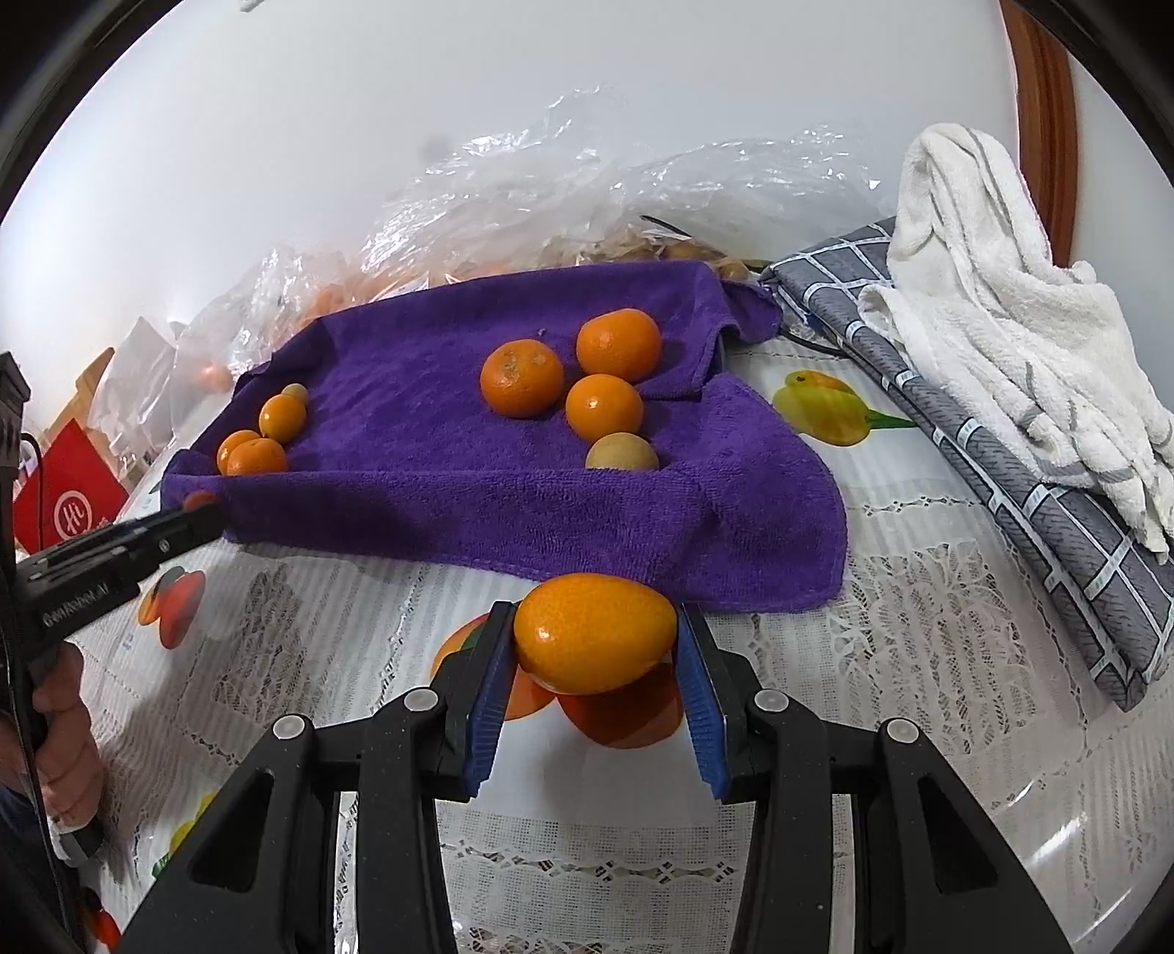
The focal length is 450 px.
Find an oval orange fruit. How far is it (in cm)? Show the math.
Pixel: (605, 405)
Opposite edges: (567, 416), (639, 396)
Span in pixels = sqrt((639 - 567)^2 + (416 - 396)^2) = 75 px
Actual span: about 3.1 cm
Depth = focal length * actual span / span in pixels = 450 * 3.1 / 75 = 18.6 cm
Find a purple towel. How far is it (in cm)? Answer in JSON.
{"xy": [389, 379], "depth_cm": 27.6}
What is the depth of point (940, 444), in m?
0.16
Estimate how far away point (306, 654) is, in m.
0.15
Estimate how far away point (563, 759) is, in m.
0.11
